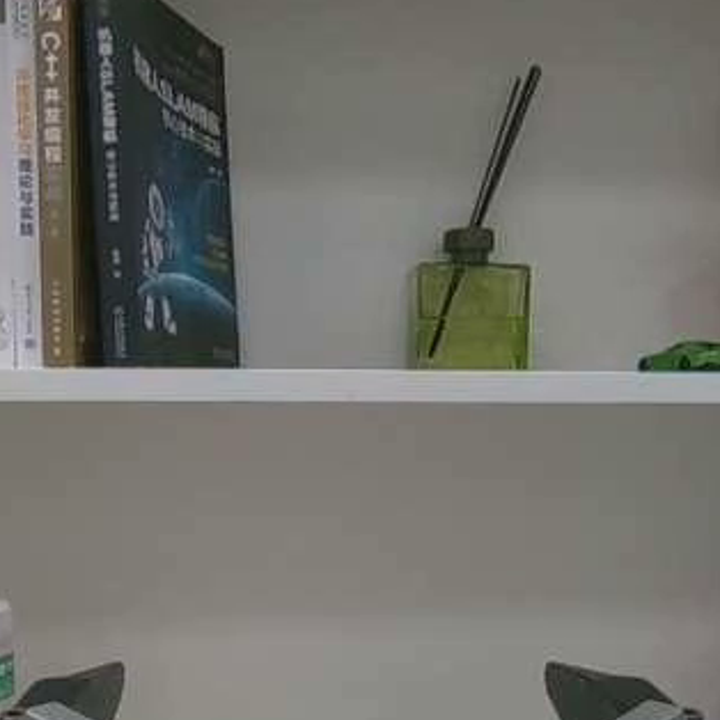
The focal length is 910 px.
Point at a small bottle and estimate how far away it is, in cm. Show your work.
Position in the image: (473, 301)
Edges: (413, 298), (530, 298)
Size in the image = 530 - 413 = 117 px
Real size ≈ 9.3 cm
Depth = focal length * real size / size in the image = 910 * 9.3 / 117 = 72.3 cm
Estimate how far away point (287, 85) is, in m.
0.723
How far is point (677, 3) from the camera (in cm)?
74.3
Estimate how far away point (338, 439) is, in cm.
75.7
